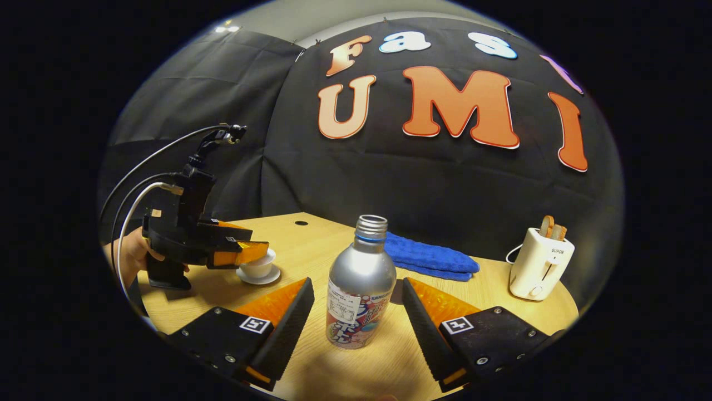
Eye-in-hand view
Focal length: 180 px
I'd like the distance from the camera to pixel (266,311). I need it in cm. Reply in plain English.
Depth: 8.6 cm.
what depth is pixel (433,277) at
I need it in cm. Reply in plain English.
Roughly 36.0 cm from the viewpoint.
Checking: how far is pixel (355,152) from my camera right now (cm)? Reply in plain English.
56.8 cm.
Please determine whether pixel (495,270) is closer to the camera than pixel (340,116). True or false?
true
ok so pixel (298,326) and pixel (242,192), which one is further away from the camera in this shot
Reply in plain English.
Farther: pixel (242,192)
